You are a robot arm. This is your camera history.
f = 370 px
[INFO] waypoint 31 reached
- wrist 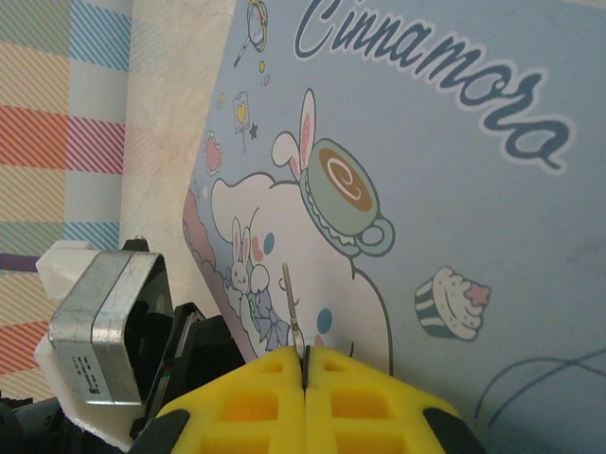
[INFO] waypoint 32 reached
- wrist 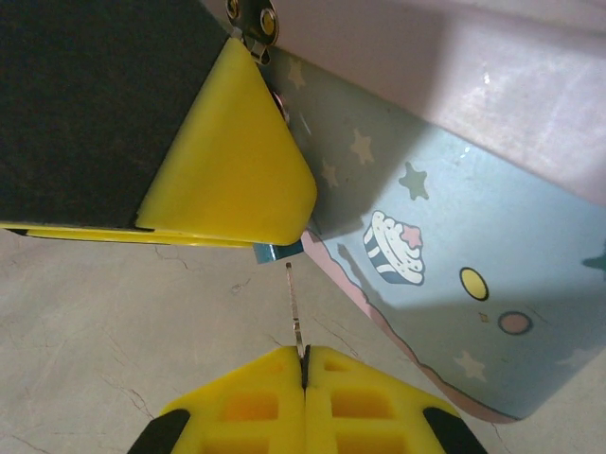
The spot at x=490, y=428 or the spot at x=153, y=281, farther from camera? spot at x=153, y=281
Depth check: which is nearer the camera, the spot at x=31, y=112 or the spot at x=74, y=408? spot at x=31, y=112
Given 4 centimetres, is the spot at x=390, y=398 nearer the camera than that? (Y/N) N
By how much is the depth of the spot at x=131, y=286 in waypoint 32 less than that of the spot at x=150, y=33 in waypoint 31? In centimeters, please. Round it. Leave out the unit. 27
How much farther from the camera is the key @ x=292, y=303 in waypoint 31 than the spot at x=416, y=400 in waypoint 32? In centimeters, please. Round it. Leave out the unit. 4
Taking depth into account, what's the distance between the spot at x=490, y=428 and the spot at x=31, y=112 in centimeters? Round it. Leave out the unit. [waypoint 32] 15
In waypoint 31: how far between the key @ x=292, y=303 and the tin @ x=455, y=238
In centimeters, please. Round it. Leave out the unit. 5
